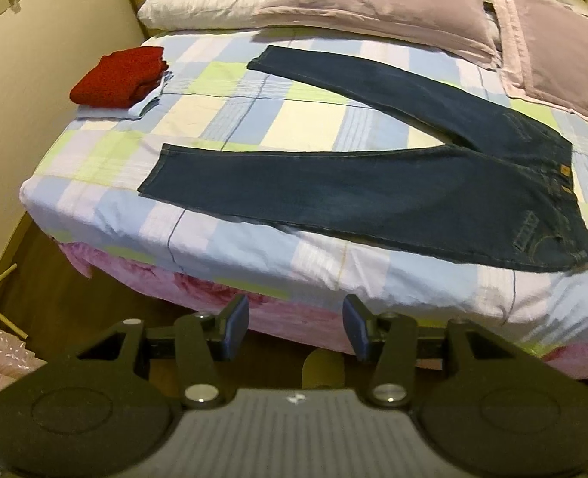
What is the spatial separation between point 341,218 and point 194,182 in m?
0.290

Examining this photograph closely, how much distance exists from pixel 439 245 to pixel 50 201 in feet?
2.847

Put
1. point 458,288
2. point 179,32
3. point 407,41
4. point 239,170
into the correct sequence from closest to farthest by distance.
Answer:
point 458,288 → point 239,170 → point 407,41 → point 179,32

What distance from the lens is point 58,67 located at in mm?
1282

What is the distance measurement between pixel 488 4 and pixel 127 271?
137.5 cm

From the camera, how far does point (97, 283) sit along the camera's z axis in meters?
1.207

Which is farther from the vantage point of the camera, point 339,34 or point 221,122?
point 339,34

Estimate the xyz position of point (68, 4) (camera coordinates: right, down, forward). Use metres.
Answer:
(-1.328, -1.353, 1.146)

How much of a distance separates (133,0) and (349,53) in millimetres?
1795

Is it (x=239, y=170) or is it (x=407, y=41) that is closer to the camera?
(x=239, y=170)

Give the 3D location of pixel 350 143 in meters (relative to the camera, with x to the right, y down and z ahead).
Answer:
(0.115, -0.195, 0.634)

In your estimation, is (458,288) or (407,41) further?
(407,41)

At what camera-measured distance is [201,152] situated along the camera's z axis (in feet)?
2.118

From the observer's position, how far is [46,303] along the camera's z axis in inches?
46.74

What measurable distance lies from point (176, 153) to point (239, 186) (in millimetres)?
187

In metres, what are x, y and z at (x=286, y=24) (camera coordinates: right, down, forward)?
(-0.026, -0.648, 0.826)

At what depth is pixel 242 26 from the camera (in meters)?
0.894

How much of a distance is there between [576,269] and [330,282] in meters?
0.464

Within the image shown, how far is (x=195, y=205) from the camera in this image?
573mm

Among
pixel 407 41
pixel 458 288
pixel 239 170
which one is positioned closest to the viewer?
pixel 458 288

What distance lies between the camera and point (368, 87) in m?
0.701

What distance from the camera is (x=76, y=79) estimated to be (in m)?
1.447

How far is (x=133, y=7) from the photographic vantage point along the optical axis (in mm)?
1601
